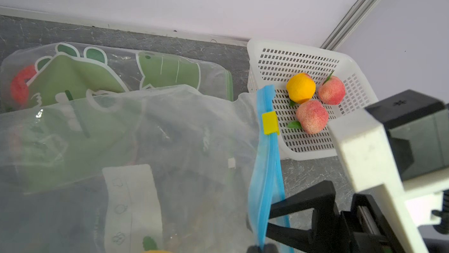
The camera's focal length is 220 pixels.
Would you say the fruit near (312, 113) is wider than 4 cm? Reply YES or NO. YES.
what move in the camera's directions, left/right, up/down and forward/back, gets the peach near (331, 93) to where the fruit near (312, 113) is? Left: 7.3 cm, down: 5.7 cm and back: 8.6 cm.
